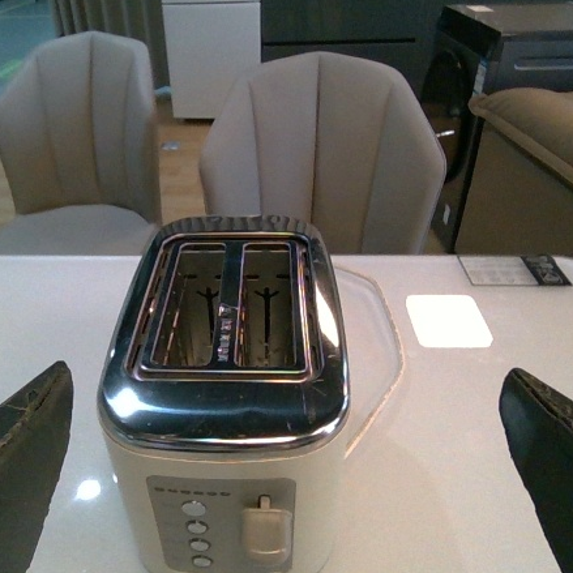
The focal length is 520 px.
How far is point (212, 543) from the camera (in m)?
0.319
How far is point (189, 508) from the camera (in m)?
0.299
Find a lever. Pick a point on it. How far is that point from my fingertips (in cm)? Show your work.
Where the fingertips would meet: pixel (283, 383), depth ≈ 10.0 cm
Lever: pixel (268, 530), depth ≈ 29.9 cm
Ahead = object depth - fingertip depth = 29.9 - 10.0 = 19.9 cm
Right of the fingertips ≈ 0.7 cm
Down from the fingertips ≈ 13.0 cm
Total distance = √(ahead² + right² + down²) = √(19.9² + 0.7² + 13.0²) = 23.8 cm
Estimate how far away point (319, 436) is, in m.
0.280
